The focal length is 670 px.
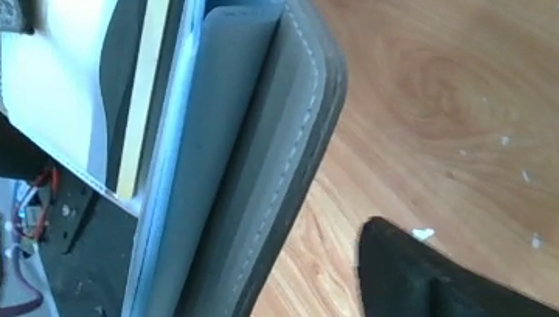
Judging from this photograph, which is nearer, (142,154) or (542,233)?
(142,154)

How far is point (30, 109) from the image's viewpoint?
20.2cm

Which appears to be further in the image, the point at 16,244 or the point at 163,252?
the point at 16,244

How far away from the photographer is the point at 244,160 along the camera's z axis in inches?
4.37

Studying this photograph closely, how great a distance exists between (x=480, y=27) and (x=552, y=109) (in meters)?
0.042

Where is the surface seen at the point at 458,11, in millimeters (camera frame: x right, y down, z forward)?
(65, -54, 254)

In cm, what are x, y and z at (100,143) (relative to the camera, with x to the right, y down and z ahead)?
(-5.1, -0.4, 18.5)

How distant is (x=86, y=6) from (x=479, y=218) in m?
0.149

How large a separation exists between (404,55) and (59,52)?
0.142 metres

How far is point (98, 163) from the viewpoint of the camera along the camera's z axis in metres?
0.189

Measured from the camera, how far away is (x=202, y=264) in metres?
0.124

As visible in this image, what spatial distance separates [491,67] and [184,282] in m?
0.156

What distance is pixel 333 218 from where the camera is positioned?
11.33 inches

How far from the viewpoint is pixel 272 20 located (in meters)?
0.104

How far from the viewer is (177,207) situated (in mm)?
116

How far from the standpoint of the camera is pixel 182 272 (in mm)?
125

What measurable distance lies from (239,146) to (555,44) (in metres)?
0.150

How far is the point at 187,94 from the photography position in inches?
4.13

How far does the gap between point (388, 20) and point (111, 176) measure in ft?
0.471

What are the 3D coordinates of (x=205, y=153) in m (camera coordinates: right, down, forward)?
(-0.013, -0.001, 0.111)

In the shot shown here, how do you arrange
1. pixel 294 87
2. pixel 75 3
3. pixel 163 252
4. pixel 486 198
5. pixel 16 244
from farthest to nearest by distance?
pixel 16 244 > pixel 486 198 > pixel 75 3 > pixel 163 252 > pixel 294 87

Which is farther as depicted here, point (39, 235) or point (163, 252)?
point (39, 235)

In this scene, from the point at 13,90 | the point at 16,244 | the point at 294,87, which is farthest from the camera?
the point at 16,244
